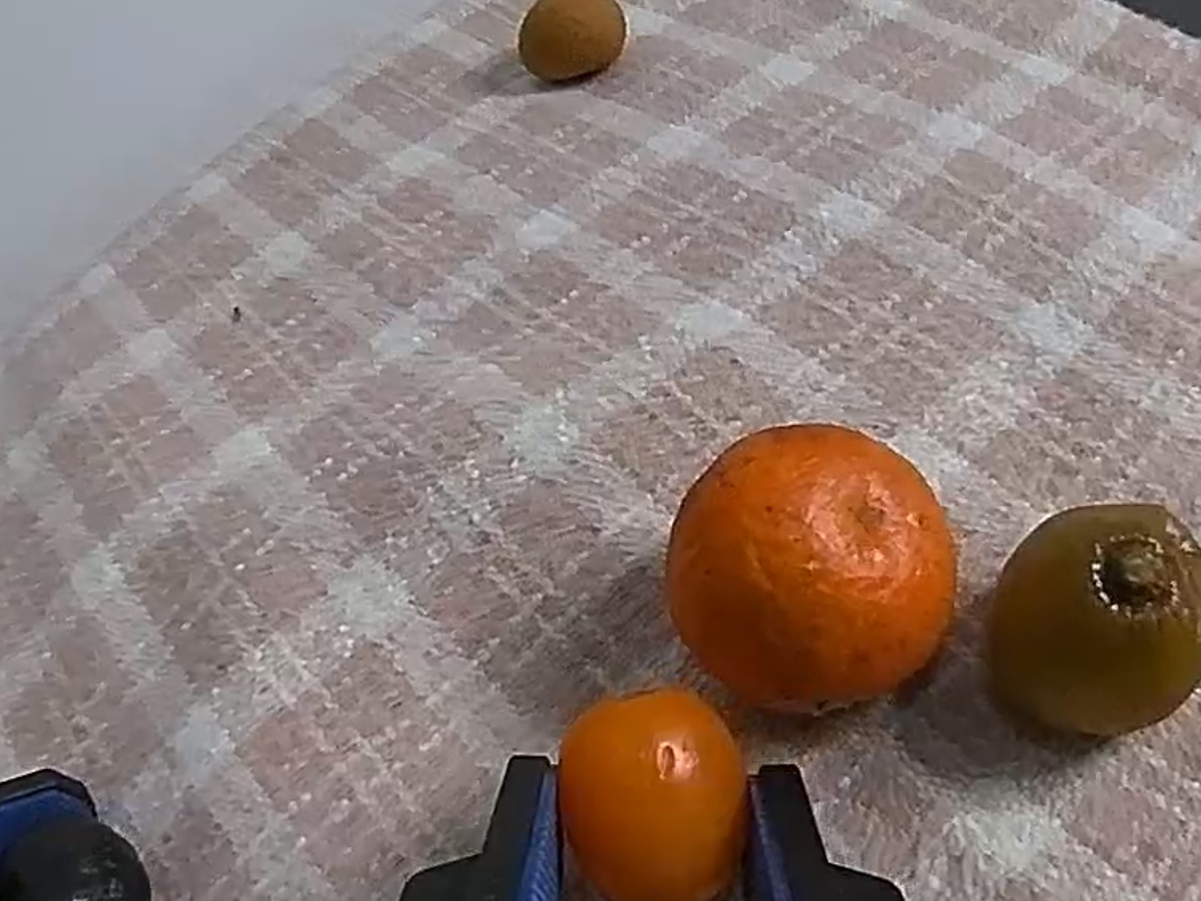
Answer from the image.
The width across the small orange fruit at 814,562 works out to 1.5 inches.
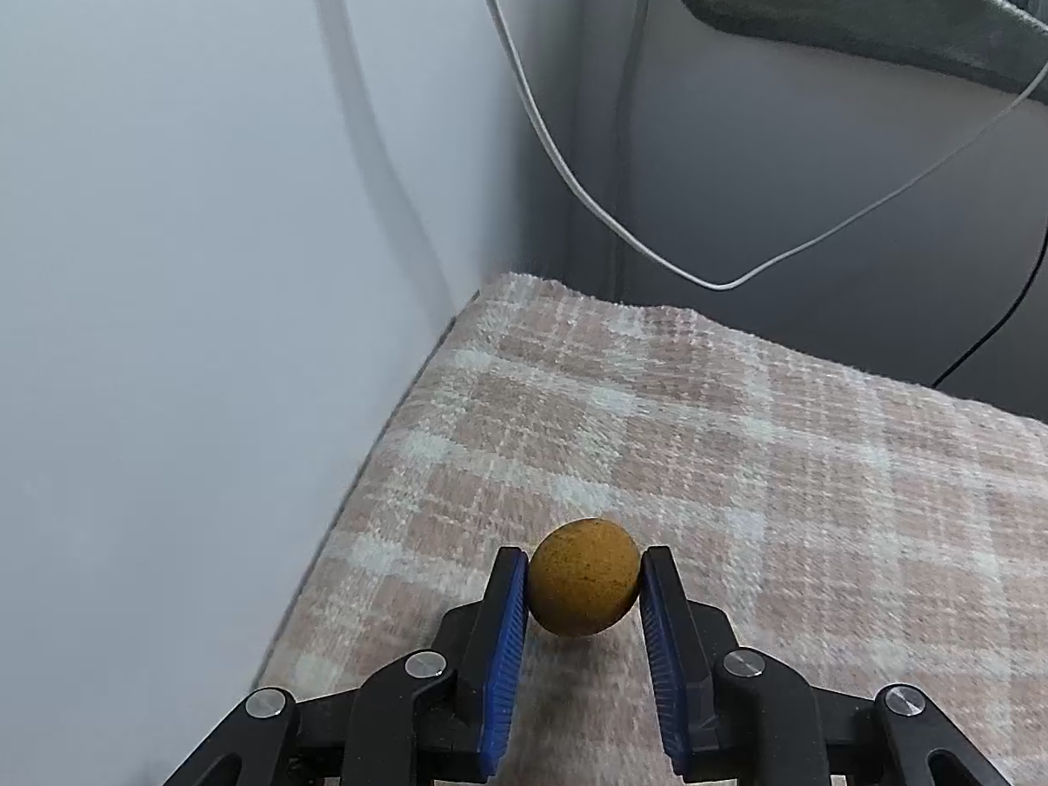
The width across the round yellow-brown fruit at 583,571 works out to 0.9 inches.
